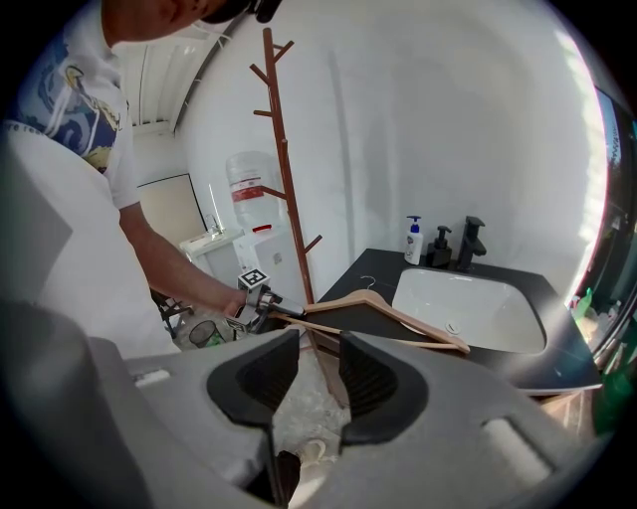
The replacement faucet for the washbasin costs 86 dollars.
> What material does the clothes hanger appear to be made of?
Wood
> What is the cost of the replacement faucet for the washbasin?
The replacement faucet costs 86 dollars.
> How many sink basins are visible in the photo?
One sink basin
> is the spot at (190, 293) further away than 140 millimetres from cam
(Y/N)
Y.
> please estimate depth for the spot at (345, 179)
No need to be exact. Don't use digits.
Six hundred fifteen millimetres.
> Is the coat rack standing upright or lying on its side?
The coat rack is standing upright.
